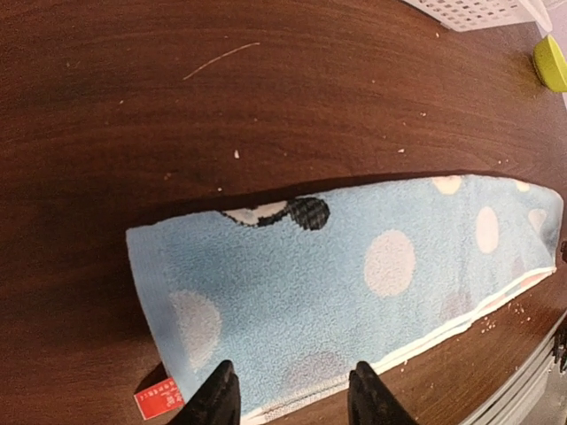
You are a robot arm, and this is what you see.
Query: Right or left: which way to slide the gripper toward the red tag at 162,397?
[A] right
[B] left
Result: B
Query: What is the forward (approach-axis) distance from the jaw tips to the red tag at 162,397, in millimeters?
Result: 12 millimeters
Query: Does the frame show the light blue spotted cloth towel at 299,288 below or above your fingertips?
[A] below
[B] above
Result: B
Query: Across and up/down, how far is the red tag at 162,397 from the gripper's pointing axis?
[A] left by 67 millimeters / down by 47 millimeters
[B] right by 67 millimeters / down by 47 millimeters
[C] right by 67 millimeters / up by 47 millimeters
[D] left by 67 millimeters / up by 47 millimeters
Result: A
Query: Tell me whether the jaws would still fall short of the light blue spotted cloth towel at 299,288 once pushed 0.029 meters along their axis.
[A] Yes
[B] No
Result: A
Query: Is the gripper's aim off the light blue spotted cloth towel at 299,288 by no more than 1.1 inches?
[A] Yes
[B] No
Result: A
